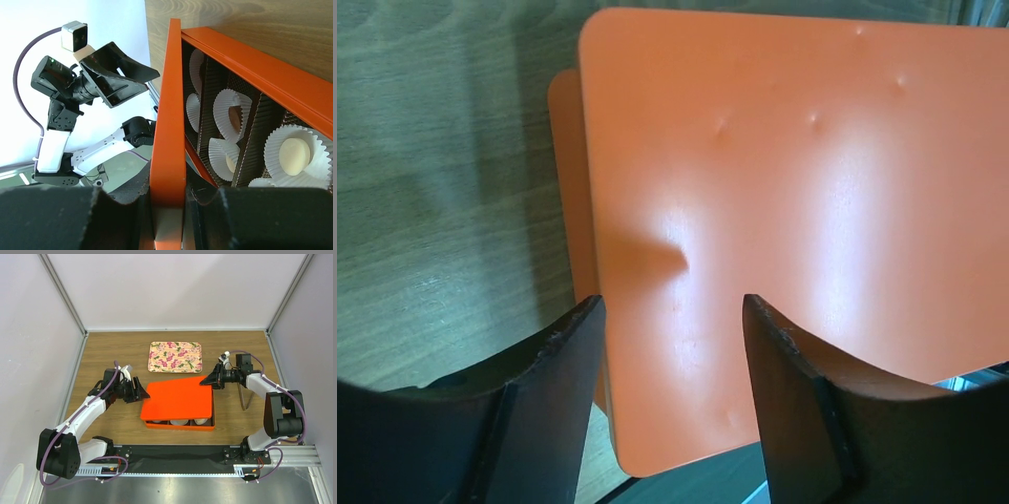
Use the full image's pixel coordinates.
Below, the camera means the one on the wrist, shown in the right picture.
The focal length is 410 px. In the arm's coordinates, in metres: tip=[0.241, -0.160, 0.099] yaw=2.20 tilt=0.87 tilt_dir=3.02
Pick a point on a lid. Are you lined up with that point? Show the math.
Lid: at (809, 189)
Where the gripper would land if lowered straight down: (643, 289)
Error right in the image ≈ 0.080 m
Error up in the image ≈ 0.035 m
Image right, in the arm's axes = (cos(yaw), sin(yaw)) = (cos(2.20), sin(2.20)) = (-0.589, 0.808)
Image up, in the arm's axes = (-sin(yaw), cos(yaw)) = (-0.808, -0.589)
Move = error right × image right + error up × image up = 0.080 × (-0.589, 0.808) + 0.035 × (-0.808, -0.589) = (-0.075, 0.044) m
Target = tip + move = (0.241, -0.160) + (-0.075, 0.044) = (0.166, -0.116) m
Distance to move = √((-0.075)² + 0.044²) = 0.087 m
Lined up (within 0.02 m)? 0.087 ≥ 0.02, so no
